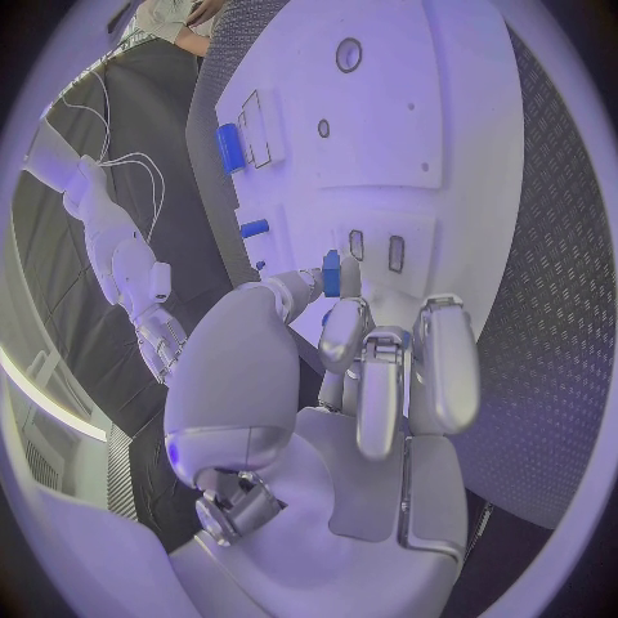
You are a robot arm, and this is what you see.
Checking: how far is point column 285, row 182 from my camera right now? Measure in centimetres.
18.0 centimetres
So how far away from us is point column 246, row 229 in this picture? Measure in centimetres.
21.0 centimetres
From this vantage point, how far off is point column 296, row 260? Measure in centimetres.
23.6 centimetres
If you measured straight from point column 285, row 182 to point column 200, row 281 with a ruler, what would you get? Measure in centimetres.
111.4 centimetres
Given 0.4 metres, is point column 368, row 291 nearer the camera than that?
Yes
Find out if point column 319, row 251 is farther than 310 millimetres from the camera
No
